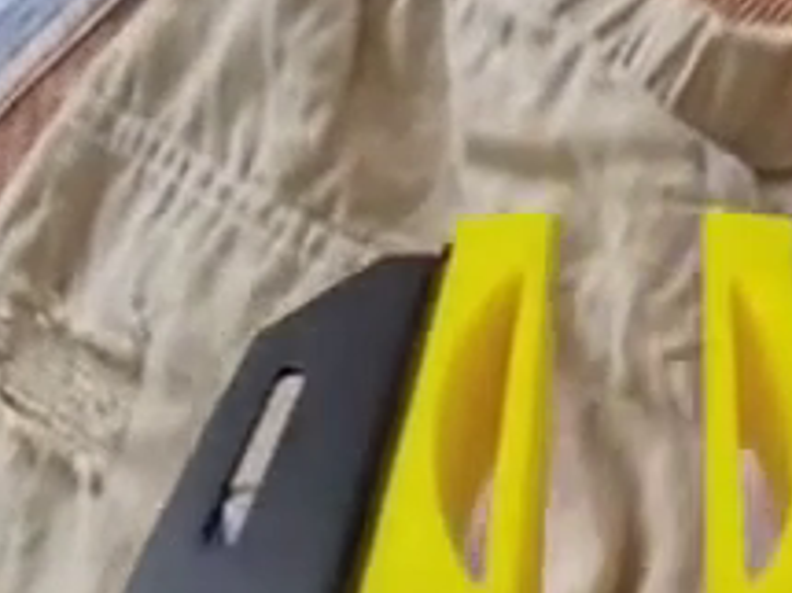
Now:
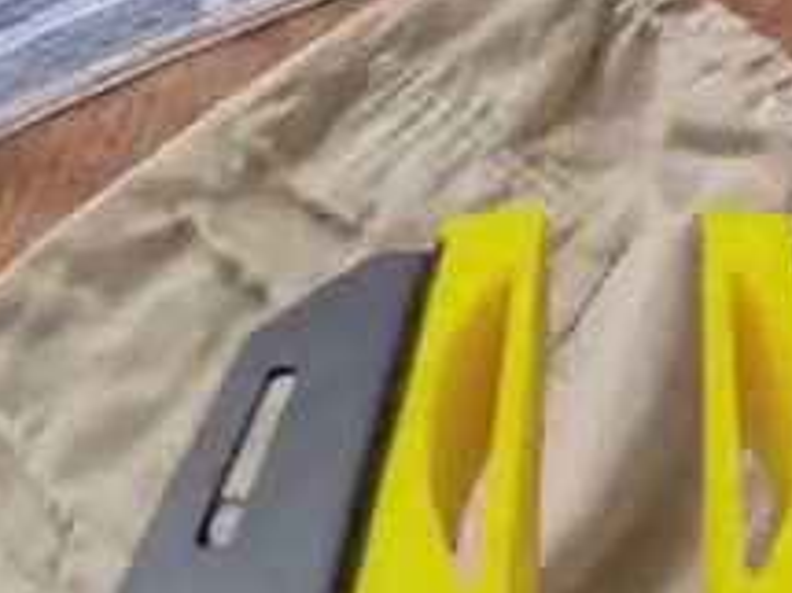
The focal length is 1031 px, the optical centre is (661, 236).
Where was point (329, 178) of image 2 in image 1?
[96, 301]
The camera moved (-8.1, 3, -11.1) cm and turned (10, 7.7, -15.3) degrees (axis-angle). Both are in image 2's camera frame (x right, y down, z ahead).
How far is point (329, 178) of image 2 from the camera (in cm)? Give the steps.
Same point in image 1: (96, 301)
Lens distortion: too large to triangulate
Estimated depth ≈ 36.1 cm
